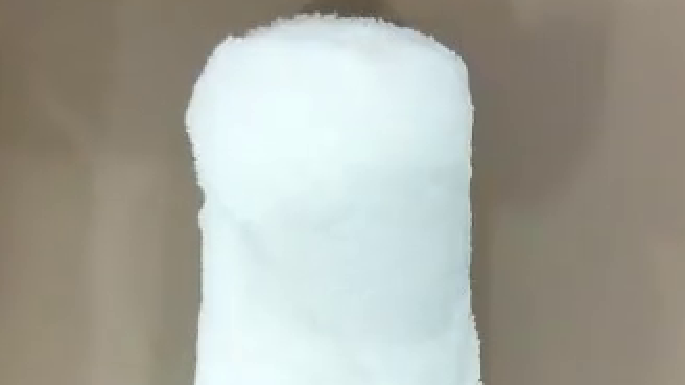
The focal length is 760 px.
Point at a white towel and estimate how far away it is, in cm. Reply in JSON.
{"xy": [333, 356], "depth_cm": 18.3}
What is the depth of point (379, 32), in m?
0.180
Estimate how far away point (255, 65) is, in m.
0.175
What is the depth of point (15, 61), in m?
0.262
